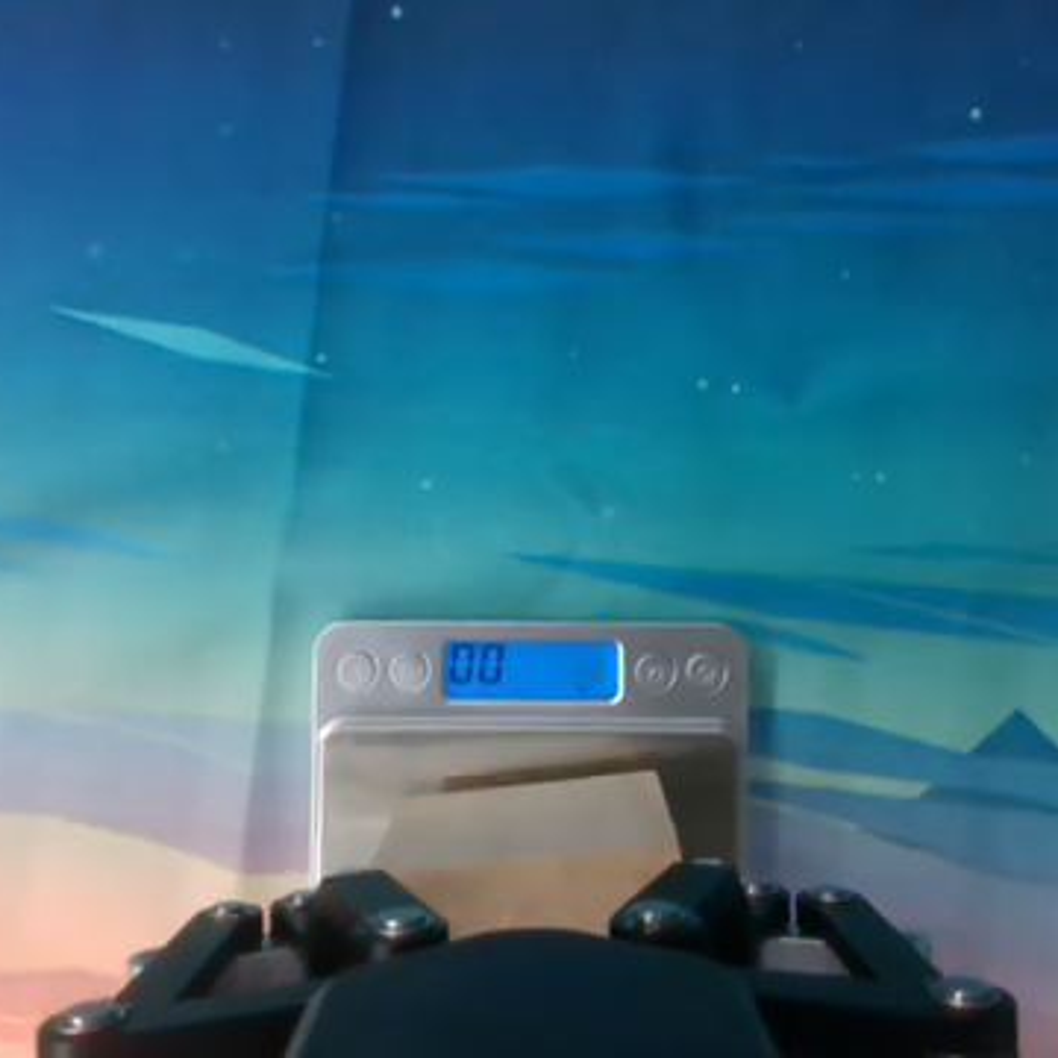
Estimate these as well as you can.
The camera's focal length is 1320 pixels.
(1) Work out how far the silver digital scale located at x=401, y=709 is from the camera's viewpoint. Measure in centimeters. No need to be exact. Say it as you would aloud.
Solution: Thirty-two centimetres.
